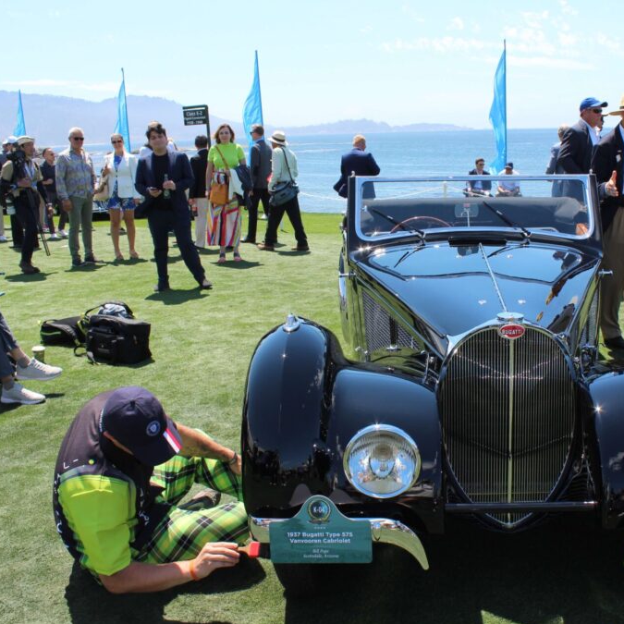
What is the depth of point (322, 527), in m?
2.594
